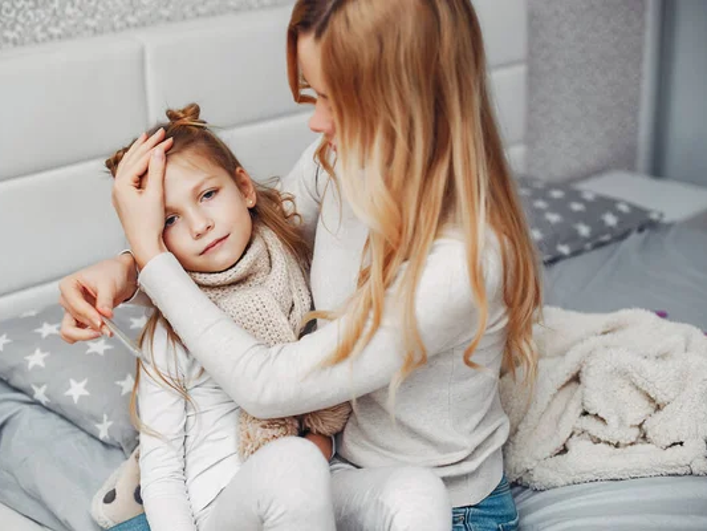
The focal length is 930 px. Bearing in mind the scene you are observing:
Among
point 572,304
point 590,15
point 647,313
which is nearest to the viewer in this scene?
point 647,313

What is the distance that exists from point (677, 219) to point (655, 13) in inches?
31.5

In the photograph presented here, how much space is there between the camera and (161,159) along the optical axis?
1.21 metres

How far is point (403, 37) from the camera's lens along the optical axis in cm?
107

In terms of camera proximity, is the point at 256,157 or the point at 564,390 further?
the point at 256,157

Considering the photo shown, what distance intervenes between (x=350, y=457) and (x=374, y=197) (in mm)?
404

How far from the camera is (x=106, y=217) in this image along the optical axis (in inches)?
75.2

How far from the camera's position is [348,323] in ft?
3.73

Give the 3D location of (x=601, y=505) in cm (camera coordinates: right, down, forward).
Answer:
(36, 34, 134)

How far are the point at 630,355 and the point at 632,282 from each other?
2.55 ft

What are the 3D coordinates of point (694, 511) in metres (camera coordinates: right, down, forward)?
(0.48, 0.35, 1.32)

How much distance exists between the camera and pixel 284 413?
3.89 feet

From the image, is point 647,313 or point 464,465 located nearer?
point 464,465

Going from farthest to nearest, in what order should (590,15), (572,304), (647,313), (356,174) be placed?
(590,15) → (572,304) → (647,313) → (356,174)

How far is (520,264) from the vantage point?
47.1 inches

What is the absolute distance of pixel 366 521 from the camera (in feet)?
3.91

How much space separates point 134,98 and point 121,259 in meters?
0.66

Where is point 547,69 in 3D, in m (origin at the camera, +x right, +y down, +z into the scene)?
(0.58, -0.59, 2.81)

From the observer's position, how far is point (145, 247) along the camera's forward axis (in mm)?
1173

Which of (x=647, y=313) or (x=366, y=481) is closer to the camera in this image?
(x=366, y=481)

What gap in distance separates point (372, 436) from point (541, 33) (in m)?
1.80

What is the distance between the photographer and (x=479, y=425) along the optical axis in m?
1.30

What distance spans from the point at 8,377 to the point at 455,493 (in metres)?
0.83
